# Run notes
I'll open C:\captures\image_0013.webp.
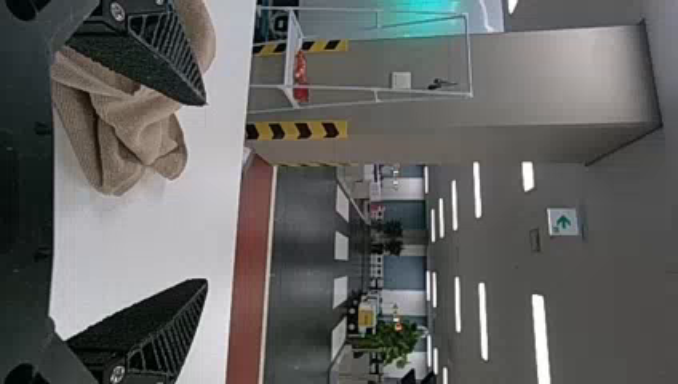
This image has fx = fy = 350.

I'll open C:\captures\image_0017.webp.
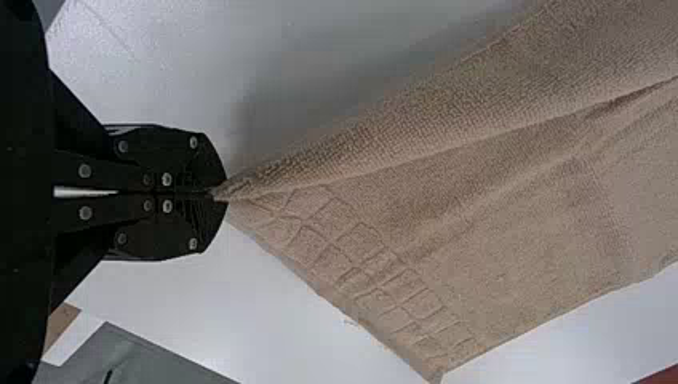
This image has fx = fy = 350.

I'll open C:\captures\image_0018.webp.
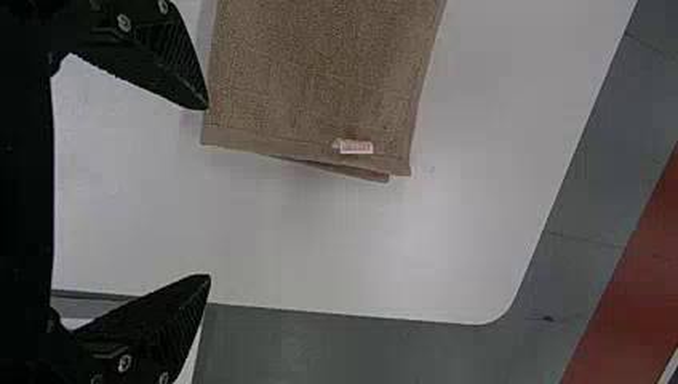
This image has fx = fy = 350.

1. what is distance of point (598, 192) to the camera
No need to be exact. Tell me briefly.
Point (598, 192) sits about 1.5 meters away.
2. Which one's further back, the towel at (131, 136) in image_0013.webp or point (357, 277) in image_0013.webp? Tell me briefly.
Point (357, 277) in image_0013.webp is further away.
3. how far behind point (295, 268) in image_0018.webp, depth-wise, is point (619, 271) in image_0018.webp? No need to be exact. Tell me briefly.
It's 1.4 meters deeper.
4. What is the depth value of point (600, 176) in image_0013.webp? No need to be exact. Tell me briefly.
About 2.7 meters from the camera.
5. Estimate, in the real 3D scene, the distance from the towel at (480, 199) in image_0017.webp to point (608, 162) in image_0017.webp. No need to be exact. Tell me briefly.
Roughly 0.1 meters.
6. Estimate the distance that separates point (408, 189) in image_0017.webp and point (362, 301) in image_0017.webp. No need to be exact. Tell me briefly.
Estimated: 0.1 meters.
